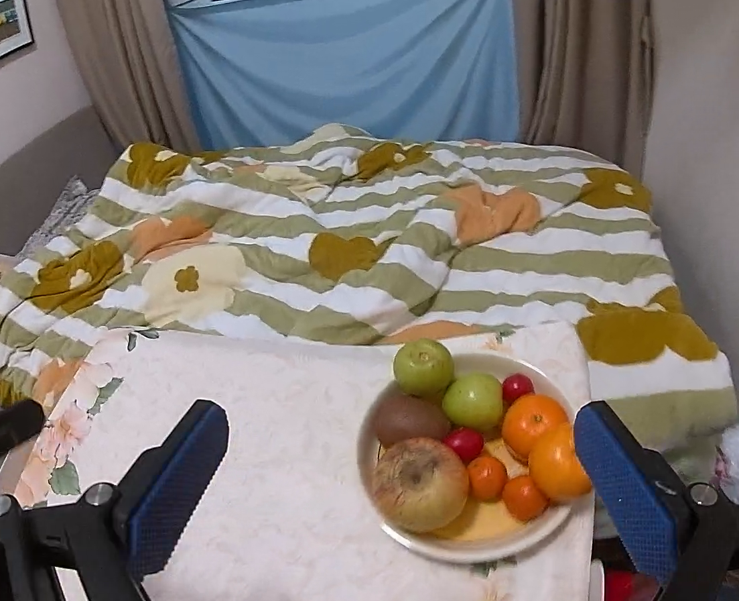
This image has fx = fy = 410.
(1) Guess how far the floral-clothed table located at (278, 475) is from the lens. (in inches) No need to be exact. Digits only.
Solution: 14
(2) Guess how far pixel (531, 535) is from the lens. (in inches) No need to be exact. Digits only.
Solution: 10
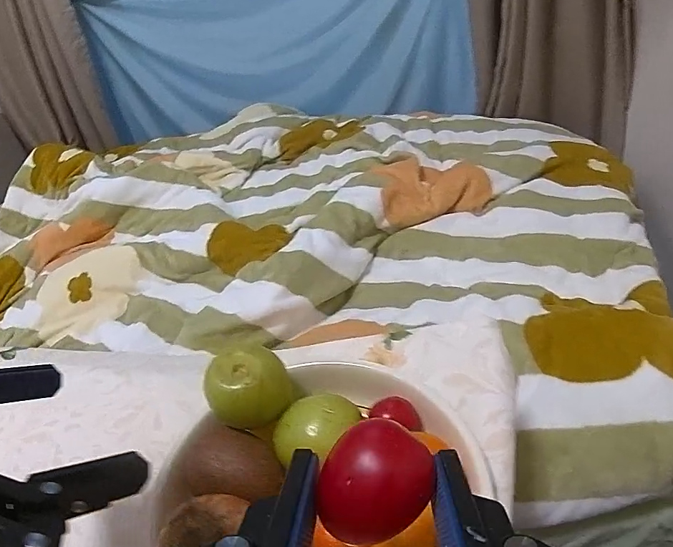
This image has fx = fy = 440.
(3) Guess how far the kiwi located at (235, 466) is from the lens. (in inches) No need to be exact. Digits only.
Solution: 9
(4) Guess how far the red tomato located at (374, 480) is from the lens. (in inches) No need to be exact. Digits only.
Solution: 4
